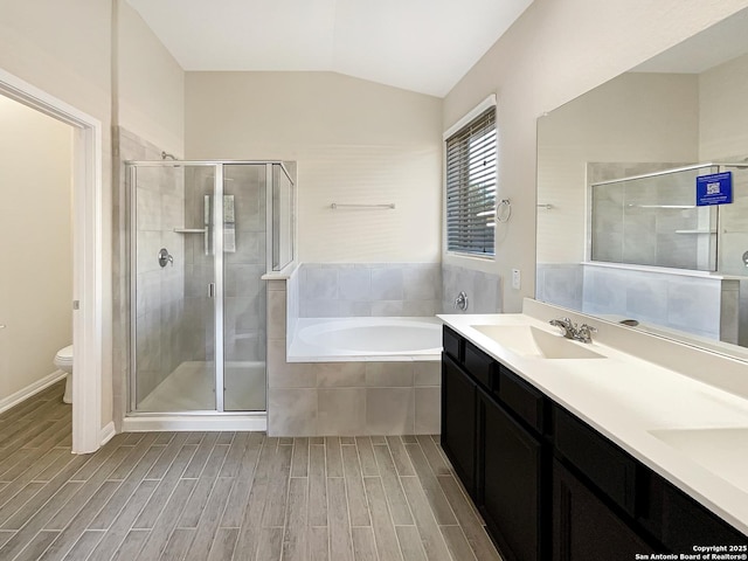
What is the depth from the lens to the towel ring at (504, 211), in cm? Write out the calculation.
Edges: (503, 198), (503, 223)
Physical span parallel to the image plane ≈ 16.0 cm
Apparent span = 223 − 198 = 25 px
Focal length ≈ 480 px
Depth = focal length × physical span ÷ apparent span = 480 × 16.0 ÷ 25 = 307.2 cm
